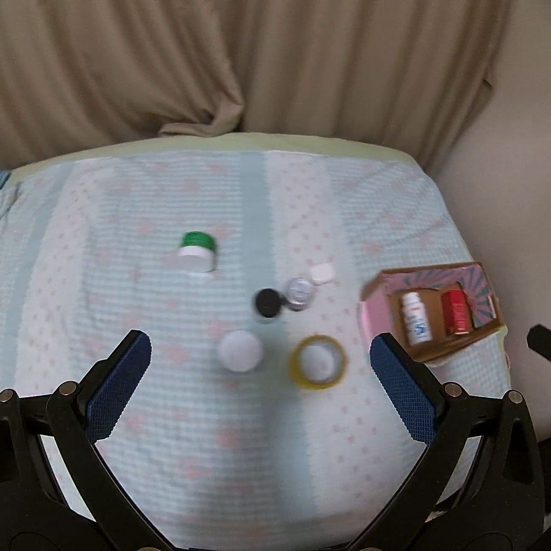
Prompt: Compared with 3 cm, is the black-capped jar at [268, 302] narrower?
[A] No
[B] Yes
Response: [A] No

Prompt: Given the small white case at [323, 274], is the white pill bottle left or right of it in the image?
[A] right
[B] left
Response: [A] right

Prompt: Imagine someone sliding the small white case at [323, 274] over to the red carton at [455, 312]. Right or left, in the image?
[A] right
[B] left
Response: [A] right

